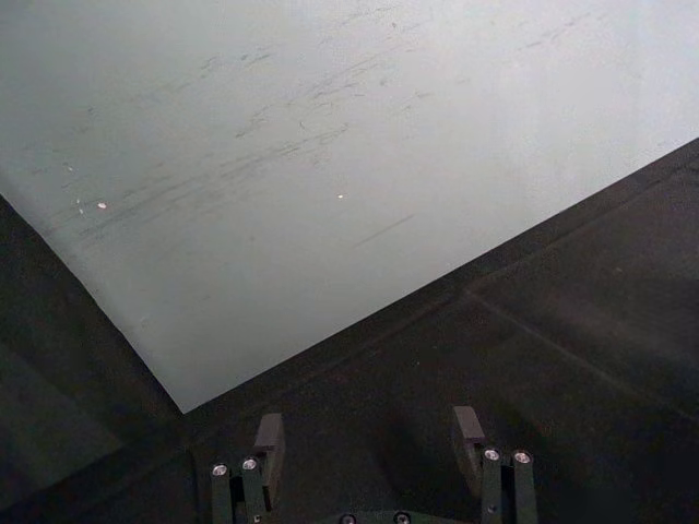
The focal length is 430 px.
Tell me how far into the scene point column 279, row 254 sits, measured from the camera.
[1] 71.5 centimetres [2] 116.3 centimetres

1

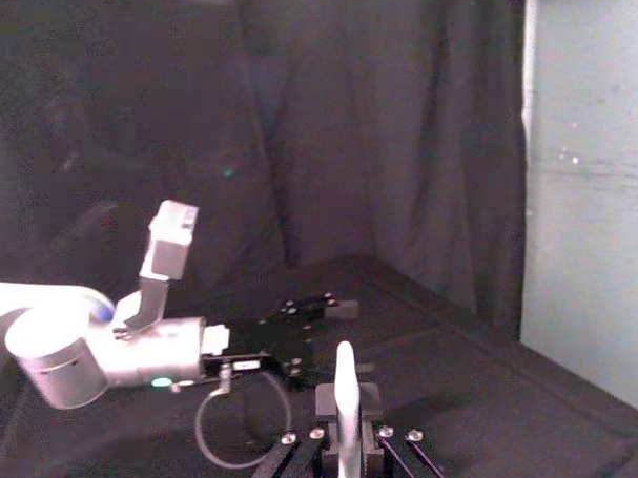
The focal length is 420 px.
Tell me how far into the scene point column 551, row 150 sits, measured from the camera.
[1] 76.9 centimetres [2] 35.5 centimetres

1

